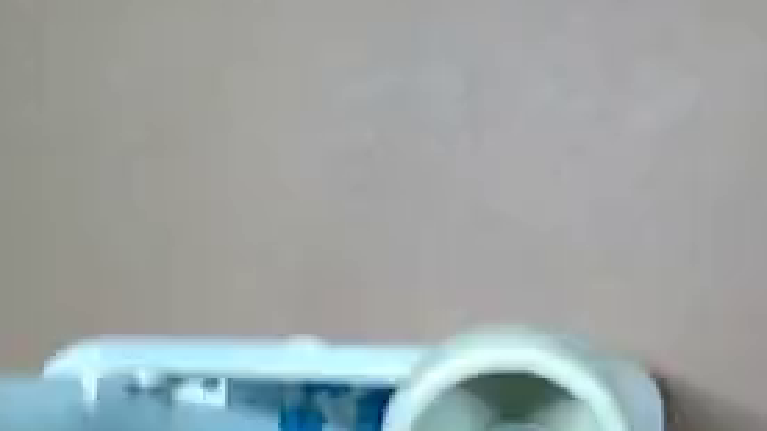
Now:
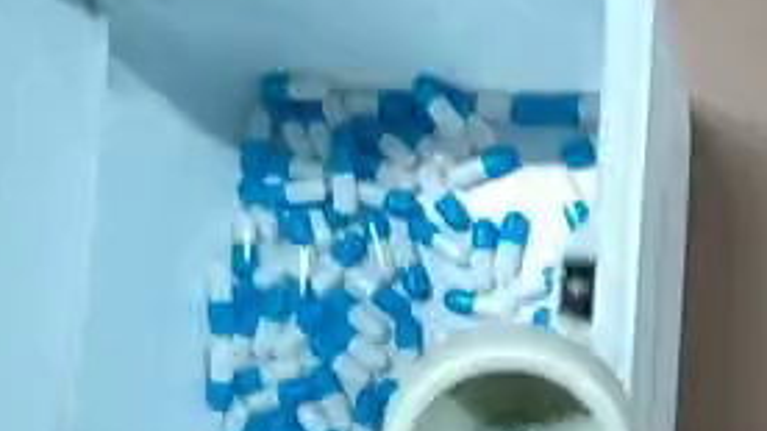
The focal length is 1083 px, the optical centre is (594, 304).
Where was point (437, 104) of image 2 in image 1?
hidden
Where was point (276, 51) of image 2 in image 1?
hidden
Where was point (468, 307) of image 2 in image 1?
out of view
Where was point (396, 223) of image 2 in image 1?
out of view
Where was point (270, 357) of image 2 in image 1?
out of view
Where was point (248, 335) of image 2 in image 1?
out of view
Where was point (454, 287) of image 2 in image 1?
out of view
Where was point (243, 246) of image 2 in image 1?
out of view
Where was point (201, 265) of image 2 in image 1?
out of view
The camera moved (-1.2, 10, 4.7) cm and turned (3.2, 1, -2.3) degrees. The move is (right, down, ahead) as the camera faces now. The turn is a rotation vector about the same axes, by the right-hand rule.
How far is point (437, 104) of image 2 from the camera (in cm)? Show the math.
In image 1: hidden, so can't triangulate
Depth ≈ 30.6 cm
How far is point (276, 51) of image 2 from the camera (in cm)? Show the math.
In image 1: hidden, so can't triangulate
Depth ≈ 28.3 cm
